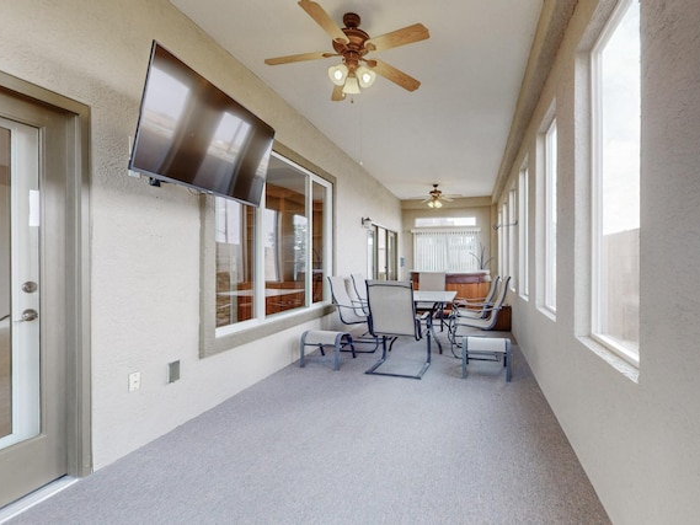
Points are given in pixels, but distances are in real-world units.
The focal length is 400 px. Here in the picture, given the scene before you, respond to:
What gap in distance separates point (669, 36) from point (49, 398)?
3055 mm

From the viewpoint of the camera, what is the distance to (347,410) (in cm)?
311

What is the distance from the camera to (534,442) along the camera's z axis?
2.56 metres

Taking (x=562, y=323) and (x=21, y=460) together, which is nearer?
(x=21, y=460)

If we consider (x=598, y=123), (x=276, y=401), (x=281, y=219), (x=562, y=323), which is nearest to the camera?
(x=598, y=123)

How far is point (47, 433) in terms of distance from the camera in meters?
2.03

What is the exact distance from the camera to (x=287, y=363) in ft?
14.2

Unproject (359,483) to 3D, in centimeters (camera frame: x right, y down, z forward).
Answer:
(5, 116, 207)

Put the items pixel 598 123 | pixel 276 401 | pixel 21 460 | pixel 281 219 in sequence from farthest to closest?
pixel 281 219, pixel 276 401, pixel 598 123, pixel 21 460

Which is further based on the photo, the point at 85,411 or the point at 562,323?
the point at 562,323

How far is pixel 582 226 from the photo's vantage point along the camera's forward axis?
2.42 meters

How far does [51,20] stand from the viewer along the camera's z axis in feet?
6.38

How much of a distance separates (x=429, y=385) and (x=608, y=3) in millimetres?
3029

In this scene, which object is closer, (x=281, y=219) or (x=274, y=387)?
(x=274, y=387)

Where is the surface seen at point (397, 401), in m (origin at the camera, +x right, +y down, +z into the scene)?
(0.40, 1.16, 3.30)

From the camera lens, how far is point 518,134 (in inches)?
185

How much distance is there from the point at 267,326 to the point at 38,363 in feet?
6.64

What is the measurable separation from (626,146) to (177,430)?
10.2 feet

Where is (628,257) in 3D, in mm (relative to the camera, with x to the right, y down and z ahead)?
(1301, -23, 1879)

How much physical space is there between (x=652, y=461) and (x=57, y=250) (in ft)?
9.12

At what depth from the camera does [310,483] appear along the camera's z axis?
6.79 feet

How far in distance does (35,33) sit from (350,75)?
1.84 meters

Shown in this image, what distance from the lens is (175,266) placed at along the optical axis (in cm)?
273
